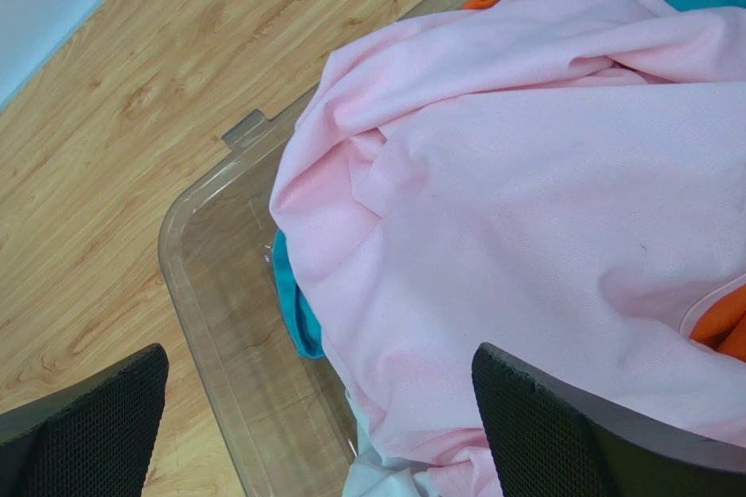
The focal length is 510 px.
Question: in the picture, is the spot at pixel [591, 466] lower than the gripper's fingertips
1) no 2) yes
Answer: 2

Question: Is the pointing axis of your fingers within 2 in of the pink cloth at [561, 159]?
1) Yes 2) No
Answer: 2

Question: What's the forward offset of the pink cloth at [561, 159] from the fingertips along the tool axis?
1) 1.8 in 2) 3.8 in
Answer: 2

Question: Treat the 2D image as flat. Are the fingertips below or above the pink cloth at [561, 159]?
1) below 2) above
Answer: 1

